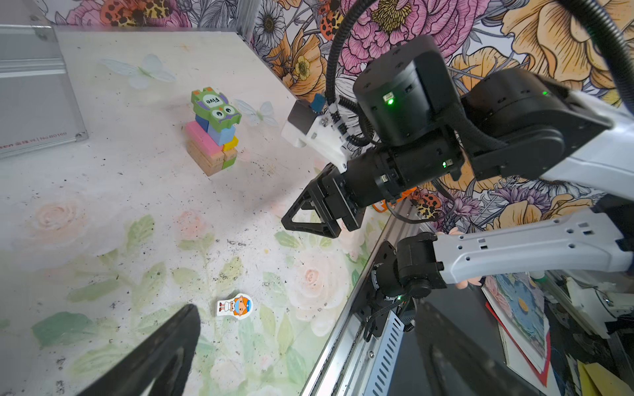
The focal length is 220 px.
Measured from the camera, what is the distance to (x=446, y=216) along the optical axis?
663mm

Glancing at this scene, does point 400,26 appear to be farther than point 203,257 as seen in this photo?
Yes

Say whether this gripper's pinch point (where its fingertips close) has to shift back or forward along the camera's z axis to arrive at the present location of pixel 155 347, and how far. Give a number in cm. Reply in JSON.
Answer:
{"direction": "back", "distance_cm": 2.4}

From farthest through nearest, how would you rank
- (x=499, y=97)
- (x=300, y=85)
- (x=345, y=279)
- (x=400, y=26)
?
(x=300, y=85) → (x=400, y=26) → (x=345, y=279) → (x=499, y=97)

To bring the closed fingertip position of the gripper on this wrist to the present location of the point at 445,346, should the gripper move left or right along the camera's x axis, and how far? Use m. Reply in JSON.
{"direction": "right", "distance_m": 0.048}

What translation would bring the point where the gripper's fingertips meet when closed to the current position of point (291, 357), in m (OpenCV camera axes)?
(-0.026, 0.181, 0.236)

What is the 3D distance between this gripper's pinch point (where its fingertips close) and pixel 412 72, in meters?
0.17

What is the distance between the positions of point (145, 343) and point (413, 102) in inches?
7.92

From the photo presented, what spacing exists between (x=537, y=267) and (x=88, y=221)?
606 millimetres

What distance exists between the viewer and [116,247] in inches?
11.56

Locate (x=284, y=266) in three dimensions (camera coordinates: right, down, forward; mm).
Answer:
(-45, 125, 395)

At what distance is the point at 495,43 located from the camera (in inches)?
17.67

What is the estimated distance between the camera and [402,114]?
17.9 centimetres

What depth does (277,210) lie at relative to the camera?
44.5 cm

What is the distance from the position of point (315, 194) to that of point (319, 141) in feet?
0.19

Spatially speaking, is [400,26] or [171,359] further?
[400,26]

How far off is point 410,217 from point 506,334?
0.36 metres

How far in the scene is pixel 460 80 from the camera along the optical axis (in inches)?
19.92

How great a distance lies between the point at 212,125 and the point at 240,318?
0.27 metres

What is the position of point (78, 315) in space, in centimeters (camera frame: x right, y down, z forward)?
(-25.7, 13.1, 24.8)

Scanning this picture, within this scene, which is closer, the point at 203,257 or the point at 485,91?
the point at 485,91

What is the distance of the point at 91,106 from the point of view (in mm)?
368

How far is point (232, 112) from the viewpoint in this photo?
366 mm

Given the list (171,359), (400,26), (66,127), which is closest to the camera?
(171,359)

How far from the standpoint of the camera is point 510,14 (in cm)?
42.0

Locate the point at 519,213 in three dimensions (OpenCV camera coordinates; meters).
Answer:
(0.527, 0.053, 0.558)

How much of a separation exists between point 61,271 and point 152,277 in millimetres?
90
